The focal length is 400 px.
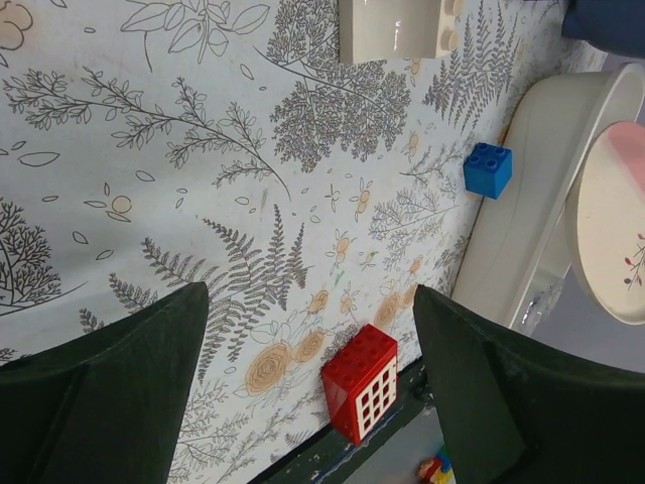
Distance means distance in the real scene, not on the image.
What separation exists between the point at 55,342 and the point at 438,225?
326mm

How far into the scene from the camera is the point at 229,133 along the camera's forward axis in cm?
17.6

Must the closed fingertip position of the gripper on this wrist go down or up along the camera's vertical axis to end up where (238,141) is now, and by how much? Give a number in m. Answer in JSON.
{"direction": "up", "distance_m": 0.066}

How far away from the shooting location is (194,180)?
0.564ft

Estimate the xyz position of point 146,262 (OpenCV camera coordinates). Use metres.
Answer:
(-0.073, 0.007, 0.171)

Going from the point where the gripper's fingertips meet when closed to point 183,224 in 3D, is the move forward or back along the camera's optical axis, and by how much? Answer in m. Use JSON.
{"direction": "forward", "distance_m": 0.028}

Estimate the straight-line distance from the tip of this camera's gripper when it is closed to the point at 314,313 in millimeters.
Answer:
139

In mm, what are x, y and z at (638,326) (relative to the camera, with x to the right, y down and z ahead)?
(572, 142, 689)

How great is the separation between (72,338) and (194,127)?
3.91 inches

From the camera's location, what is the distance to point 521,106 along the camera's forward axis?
40.4cm

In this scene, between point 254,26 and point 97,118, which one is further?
point 254,26

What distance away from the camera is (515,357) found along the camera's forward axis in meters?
0.079

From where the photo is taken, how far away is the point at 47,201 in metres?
0.134

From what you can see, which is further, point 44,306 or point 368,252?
point 368,252

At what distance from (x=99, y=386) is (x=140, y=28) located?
0.119 metres

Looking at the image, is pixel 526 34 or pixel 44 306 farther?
pixel 526 34

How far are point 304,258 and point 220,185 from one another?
85 mm

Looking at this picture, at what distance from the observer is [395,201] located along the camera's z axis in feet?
1.000

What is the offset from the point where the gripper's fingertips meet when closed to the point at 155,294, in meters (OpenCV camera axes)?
(-0.072, 0.005, 0.032)

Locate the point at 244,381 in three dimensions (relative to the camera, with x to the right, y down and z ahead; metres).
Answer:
(-0.046, 0.088, 0.256)

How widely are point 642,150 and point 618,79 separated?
108 millimetres

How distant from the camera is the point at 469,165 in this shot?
0.370 m

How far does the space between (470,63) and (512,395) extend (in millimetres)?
299

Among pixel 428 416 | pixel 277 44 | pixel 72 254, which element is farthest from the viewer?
pixel 428 416

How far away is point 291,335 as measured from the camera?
0.273m

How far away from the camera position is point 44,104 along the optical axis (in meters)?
0.123

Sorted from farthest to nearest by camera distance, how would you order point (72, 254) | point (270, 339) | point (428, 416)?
point (428, 416) → point (270, 339) → point (72, 254)
